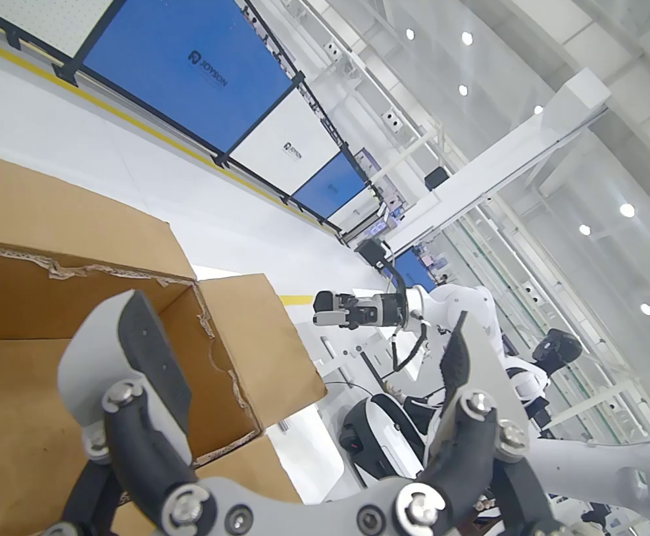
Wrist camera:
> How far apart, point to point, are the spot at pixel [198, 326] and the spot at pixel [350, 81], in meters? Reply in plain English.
Straight-line distance, the spot at pixel [198, 326] to the spot at pixel [350, 81]: 6.636 meters.
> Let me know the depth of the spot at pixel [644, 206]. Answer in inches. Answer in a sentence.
Relative to the camera, the spot at pixel [644, 206] sits at a depth of 188.9 inches.
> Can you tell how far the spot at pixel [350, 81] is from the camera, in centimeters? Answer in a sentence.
Along the camera's viewing axis, the spot at pixel [350, 81] is 604.6 centimeters out.
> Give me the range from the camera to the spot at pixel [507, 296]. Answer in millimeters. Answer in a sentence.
From the lens, the spot at pixel [507, 296] is about 6822 millimeters away.
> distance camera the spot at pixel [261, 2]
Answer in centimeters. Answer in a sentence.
In camera coordinates, the spot at pixel [261, 2] has a depth of 495.2 centimeters.
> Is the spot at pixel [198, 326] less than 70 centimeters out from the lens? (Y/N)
Y
